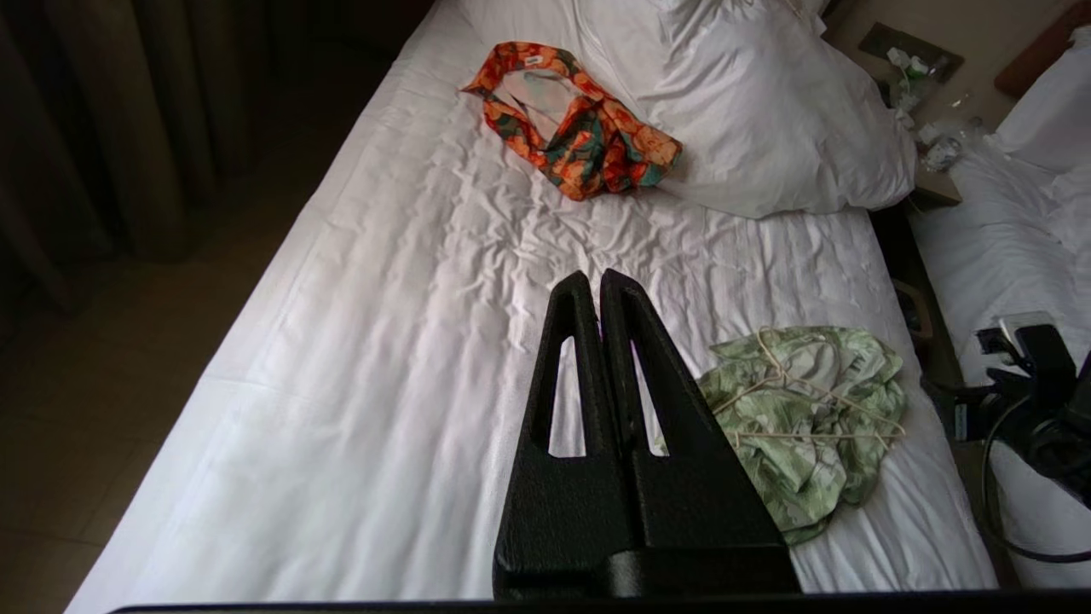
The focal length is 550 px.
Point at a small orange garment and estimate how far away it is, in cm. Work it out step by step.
Location: (600, 152)
Edges: (535, 165), (600, 86)
Size in pixels = √((600 - 535)² + (165 - 86)²) = 102 px
True size ≈ 19.9 cm
Depth = focal length × true size / size in pixels = 550 × 19.9 / 102 = 107.3 cm
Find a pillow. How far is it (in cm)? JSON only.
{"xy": [1043, 133], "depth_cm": 176.6}
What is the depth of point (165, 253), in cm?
118.4
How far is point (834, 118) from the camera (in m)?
1.12
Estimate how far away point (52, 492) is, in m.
0.94
